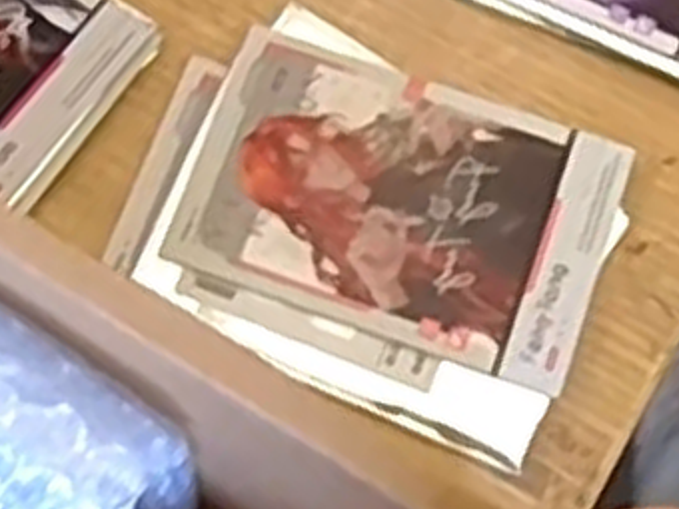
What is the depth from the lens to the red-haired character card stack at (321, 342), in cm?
33.3
